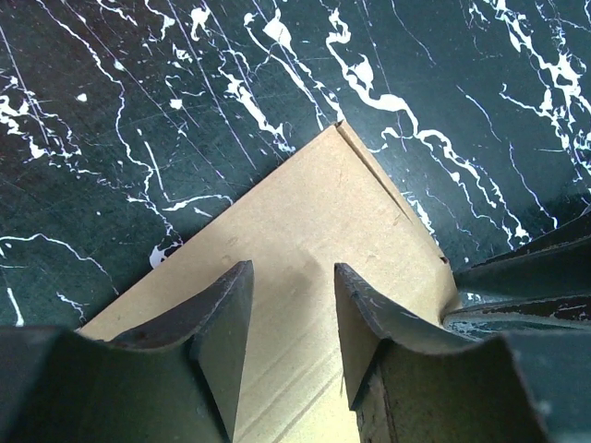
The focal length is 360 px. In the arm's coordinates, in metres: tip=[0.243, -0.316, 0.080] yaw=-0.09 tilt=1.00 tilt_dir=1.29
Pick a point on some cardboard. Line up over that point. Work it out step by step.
Cardboard: at (329, 207)
Where the gripper would land: (283, 270)
Gap right in the image ≈ 0.022 m
Gap up in the image ≈ 0.030 m
Image right, in the arm's axes = (cos(yaw), sin(yaw)) = (cos(-0.09), sin(-0.09)) = (0.996, -0.090)
Image up, in the arm's axes = (-sin(yaw), cos(yaw)) = (0.090, 0.996)
Move = gap right × image right + gap up × image up = 0.022 × (0.996, -0.090) + 0.030 × (0.090, 0.996) = (0.025, 0.028) m
Goal = tip + move = (0.243, -0.316) + (0.025, 0.028) = (0.268, -0.288) m
Distance to move = √(0.025² + 0.028²) = 0.038 m
Lined up already (within 0.02 m)? 0.038 ≥ 0.02, so no
